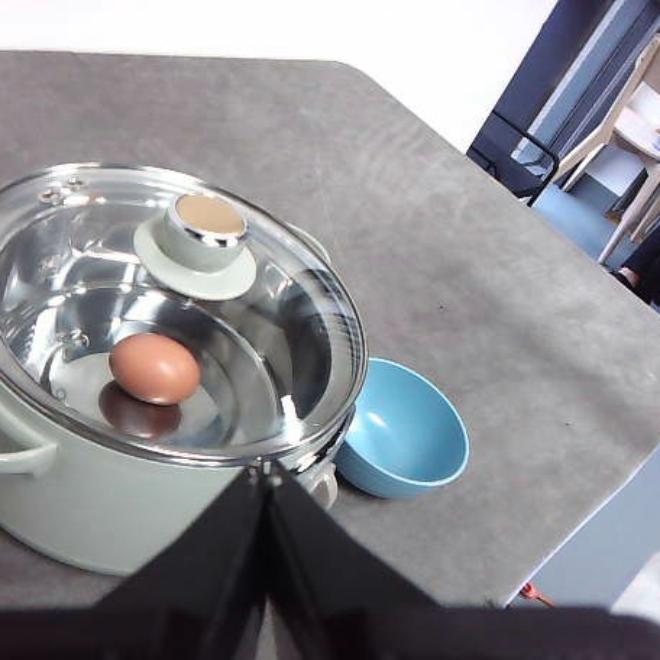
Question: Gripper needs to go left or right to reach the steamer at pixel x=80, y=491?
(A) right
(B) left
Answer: B

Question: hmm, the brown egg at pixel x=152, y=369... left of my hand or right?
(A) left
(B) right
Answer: A

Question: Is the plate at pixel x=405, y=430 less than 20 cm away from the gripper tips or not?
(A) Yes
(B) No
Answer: B

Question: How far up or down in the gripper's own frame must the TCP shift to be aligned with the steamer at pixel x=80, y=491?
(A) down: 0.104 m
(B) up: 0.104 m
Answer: A

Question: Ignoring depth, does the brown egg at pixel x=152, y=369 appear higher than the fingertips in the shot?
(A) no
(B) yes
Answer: B

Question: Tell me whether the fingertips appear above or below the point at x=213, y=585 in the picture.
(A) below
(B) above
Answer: B

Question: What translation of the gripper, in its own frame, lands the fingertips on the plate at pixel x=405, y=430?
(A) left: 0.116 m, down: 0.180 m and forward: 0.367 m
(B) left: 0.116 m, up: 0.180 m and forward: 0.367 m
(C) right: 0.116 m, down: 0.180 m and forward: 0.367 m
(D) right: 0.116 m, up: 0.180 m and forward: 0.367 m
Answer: C

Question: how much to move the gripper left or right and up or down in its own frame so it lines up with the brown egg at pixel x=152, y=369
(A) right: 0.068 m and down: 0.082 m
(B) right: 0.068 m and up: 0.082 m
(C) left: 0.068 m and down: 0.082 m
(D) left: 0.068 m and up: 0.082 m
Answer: C

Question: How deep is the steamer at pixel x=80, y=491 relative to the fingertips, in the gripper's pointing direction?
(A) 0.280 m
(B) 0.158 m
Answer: B

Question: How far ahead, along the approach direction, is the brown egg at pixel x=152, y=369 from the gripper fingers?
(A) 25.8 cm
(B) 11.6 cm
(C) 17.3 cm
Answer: A

